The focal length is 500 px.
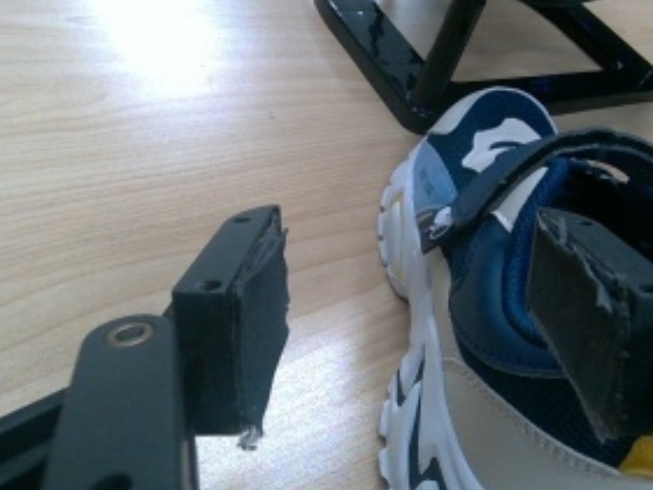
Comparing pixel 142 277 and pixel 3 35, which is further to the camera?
pixel 3 35

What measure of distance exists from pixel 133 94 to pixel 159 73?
0.071 feet

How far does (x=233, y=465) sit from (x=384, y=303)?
0.09 metres

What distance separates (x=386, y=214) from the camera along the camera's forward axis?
0.22 meters

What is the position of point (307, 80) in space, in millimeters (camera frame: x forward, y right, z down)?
(292, -10, -95)

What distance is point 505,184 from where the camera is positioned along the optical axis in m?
0.14

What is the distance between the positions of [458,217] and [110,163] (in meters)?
0.15

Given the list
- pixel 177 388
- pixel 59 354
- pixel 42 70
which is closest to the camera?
pixel 177 388

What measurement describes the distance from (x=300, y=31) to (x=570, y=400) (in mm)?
283

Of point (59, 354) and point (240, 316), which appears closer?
point (240, 316)

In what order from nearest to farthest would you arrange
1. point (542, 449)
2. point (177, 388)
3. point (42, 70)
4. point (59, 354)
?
1. point (177, 388)
2. point (542, 449)
3. point (59, 354)
4. point (42, 70)

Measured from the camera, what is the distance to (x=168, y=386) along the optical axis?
0.06m

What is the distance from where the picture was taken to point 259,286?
8.6cm

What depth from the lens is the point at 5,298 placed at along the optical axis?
0.18 metres

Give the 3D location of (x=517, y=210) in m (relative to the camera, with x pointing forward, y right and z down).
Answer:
(0.139, 0.054, -0.010)

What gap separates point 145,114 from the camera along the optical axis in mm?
245

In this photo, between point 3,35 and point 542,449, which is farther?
point 3,35

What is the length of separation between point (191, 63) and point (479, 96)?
0.500 ft

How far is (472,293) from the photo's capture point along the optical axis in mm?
133

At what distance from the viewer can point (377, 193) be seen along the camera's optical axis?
9.76 inches

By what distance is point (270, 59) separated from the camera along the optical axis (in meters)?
0.29

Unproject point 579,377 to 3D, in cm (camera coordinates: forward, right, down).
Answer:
(8.3, 4.4, 2.3)

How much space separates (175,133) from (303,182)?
0.06m
